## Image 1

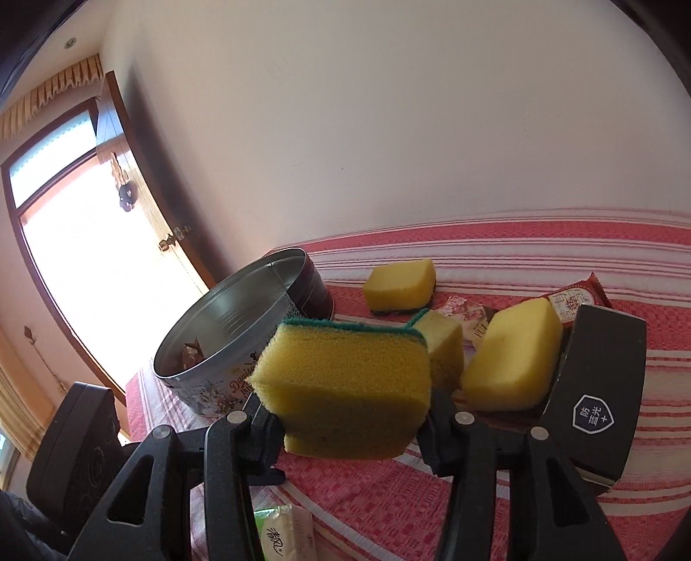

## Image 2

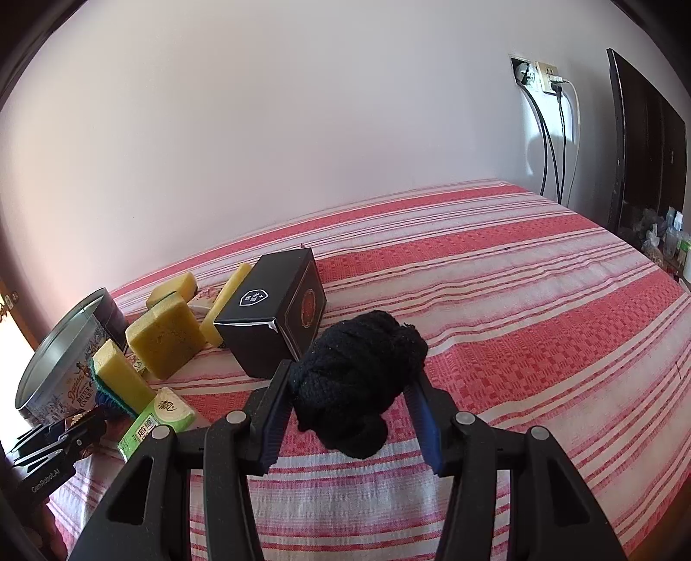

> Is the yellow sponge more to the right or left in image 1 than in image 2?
right
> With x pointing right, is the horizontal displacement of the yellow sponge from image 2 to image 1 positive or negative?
positive
